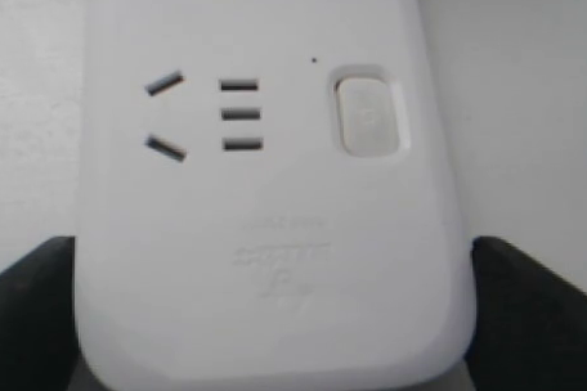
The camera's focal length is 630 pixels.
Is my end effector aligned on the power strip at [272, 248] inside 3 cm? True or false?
True
